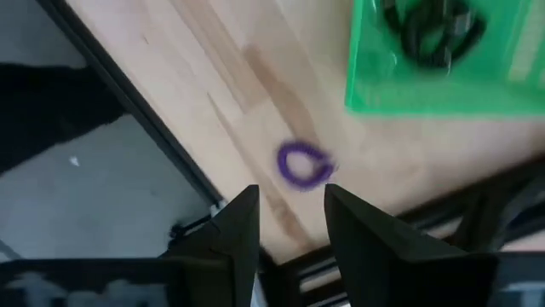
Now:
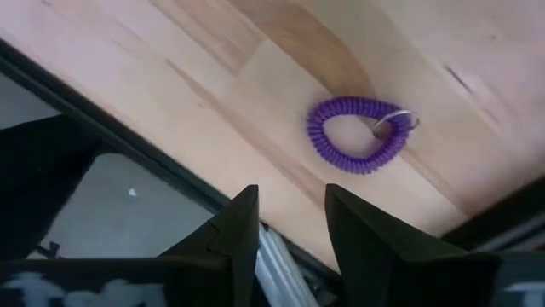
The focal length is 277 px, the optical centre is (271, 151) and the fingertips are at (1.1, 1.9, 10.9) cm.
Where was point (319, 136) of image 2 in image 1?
[283, 163]
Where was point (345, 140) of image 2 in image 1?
[297, 168]
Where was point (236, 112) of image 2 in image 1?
[238, 135]
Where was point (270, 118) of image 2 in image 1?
[257, 144]
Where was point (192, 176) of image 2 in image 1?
[193, 162]
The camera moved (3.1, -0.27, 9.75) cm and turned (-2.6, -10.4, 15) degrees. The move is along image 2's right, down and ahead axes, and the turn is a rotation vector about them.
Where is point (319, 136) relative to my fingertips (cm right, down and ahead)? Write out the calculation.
In image 1: (283, 163)
Lens distortion: small
Corrected for the turn = (283, 163) rotated by (2.6, 10.4, -15) degrees = (335, 140)
Disparity in x = 335 - 319 = 16 px
Pixels from centre = 335 - 271 = 64 px
Depth = (focal length · move right - pixels from centre · move ahead) / disparity = (277 · 3.1 - 64 · 9.75) / 16 = (858.7 - 624) / 16 = 234.7 / 16 = 14.7 cm
Right of the camera = (x - centre x) · depth / focal length = (319 - 271) · 14.7 / 277 = 2.5 cm
Down from the camera = (y - centre y) · depth / focal length = (136 - 151) · 14.7 / 277 = -0.8 cm
From the fingertips = (right, down, depth) - fingertips = (2.5, -0.8, 14.7) - (1.1, 1.9, 10.9) = (1.4, -2.7, 3.8) cm
Between the fingers? no
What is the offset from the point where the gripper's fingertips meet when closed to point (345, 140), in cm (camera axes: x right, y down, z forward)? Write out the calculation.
In image 1: (297, 168)
Lens distortion: small
Corrected for the turn = (297, 168) rotated by (2.6, 10.4, -15) degrees = (351, 142)
Disparity in x = 351 - 345 = 6 px, too small to triangulate
Estimated depth ≈ 15.7 cm
Right of the camera = (x - centre x) · depth / focal length = (345 - 271) · 15.7 / 277 = 4.2 cm
Down from the camera = (y - centre y) · depth / focal length = (140 - 151) · 15.7 / 277 = -0.6 cm
From the fingertips = (right, down, depth) - fingertips = (4.2, -0.6, 15.7) - (1.1, 1.9, 10.9) = (3.1, -2.5, 4.8) cm
Between the fingers? no
